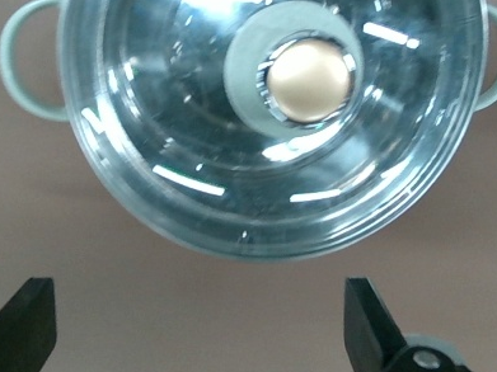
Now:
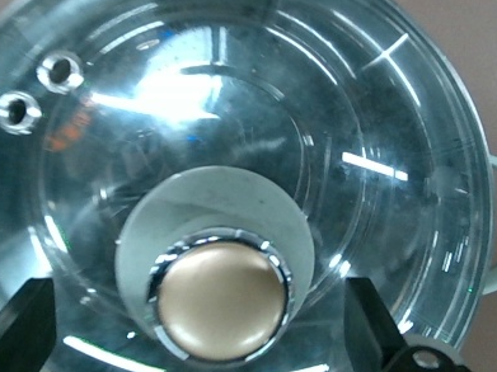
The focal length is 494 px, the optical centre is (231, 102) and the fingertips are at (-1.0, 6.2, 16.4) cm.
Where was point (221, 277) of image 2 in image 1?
[310, 61]
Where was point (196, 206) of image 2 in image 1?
[281, 29]
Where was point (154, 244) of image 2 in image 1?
[254, 55]
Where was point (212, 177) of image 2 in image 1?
[290, 8]
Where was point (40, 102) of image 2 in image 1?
out of view
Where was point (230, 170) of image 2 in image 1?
[302, 3]
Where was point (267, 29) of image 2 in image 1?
out of view
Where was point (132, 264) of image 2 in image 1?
[239, 71]
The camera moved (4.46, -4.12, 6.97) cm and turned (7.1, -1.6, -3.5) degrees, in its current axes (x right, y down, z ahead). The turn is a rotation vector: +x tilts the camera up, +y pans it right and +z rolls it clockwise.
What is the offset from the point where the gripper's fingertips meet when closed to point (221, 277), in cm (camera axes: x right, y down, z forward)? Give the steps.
Match in image 1: (310, 61)
Lens distortion: small
Without the rotation = (310, 61) rotated by (-7.1, 1.6, 3.5) degrees = (325, 128)
Disparity in y = 128 - 277 = -149 px
Pixels from centre = 128 - 102 = 26 px
Depth = (focal length · move down - pixels from centre · move ahead) / disparity = (494 · (-4.12) - 26 · 6.97) / (-149) = (-2035.28 - 181.22) / (-149) = -2216.5 / (-149) = 14.9 cm
Right of the camera = (x - centre x) · depth / focal length = (221 - 231) · 14.9 / 494 = -0.3 cm
Down from the camera = (y - centre y) · depth / focal length = (277 - 102) · 14.9 / 494 = 5.3 cm
From the fingertips = (right, down, depth) - fingertips = (-0.3, 5.3, 14.9) - (-1.0, 6.2, 16.4) = (0.7, -0.9, -1.5) cm
Between the fingers? maybe
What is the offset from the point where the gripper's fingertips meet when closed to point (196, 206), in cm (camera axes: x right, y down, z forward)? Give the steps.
Match in image 1: (281, 29)
Lens distortion: small
Without the rotation = (281, 29) rotated by (-7.1, 1.6, 3.5) degrees = (297, 94)
Disparity in y = 94 - 206 = -112 px
Pixels from centre = 94 - 102 = -8 px
Depth = (focal length · move down - pixels from centre · move ahead) / disparity = (494 · (-4.12) - (-8) · 6.97) / (-112) = (-2035.28 - (-55.76)) / (-112) = -1979.52 / (-112) = 17.7 cm
Right of the camera = (x - centre x) · depth / focal length = (196 - 231) · 17.7 / 494 = -1.3 cm
Down from the camera = (y - centre y) · depth / focal length = (206 - 102) · 17.7 / 494 = 3.7 cm
From the fingertips = (right, down, depth) - fingertips = (-1.3, 3.7, 17.7) - (-1.0, 6.2, 16.4) = (-0.3, -2.5, 1.3) cm
Between the fingers? no
